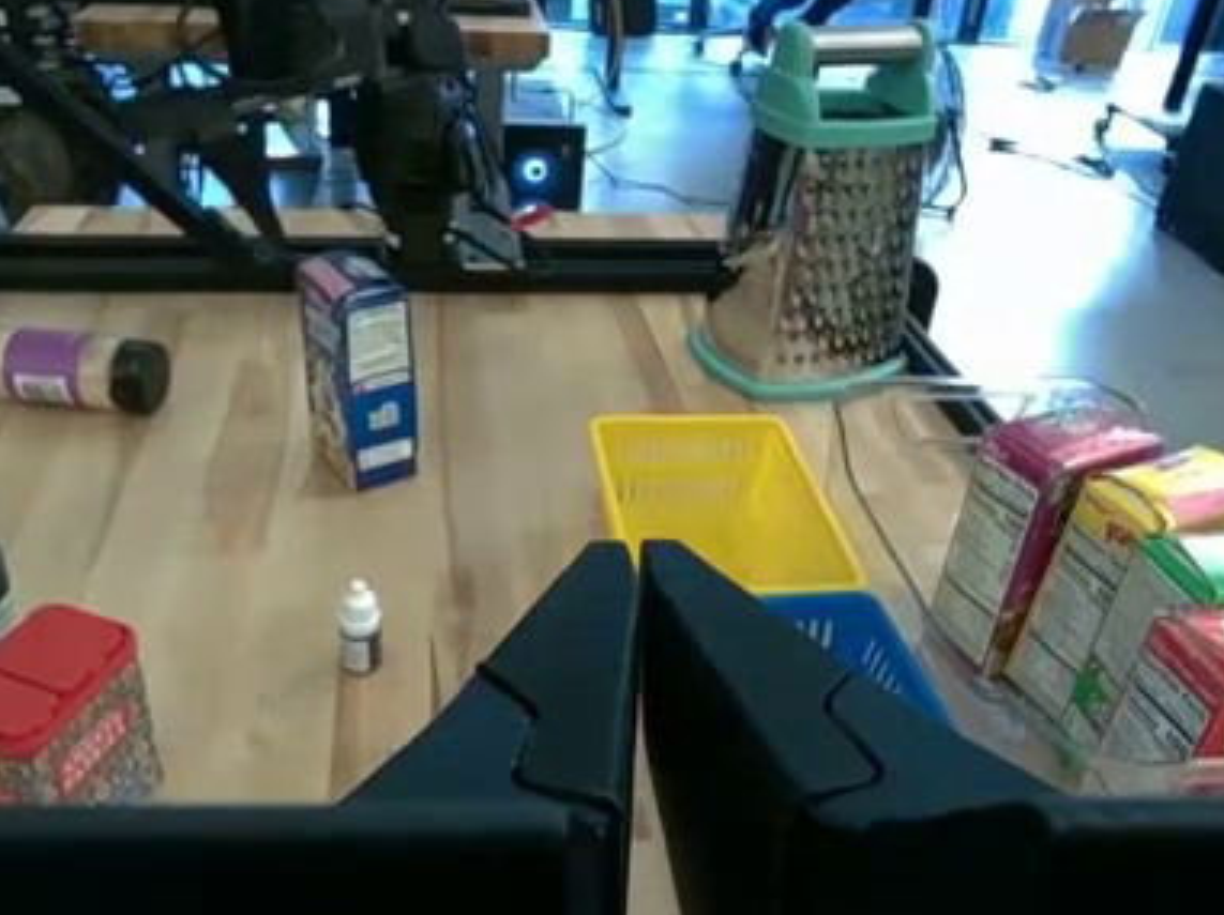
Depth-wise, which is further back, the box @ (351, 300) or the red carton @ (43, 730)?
The box, by depth.

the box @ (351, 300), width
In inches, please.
My estimate is 2.4 inches.

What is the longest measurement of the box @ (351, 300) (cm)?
Roughly 13.5 centimeters.

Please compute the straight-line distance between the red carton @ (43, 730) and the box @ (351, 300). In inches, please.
Estimated: 10.8 inches.

